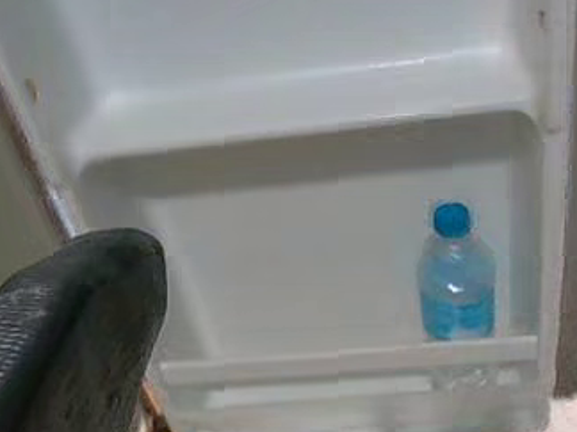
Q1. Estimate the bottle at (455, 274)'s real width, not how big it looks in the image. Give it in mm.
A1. 61mm

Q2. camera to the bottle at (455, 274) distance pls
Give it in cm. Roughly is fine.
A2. 56cm

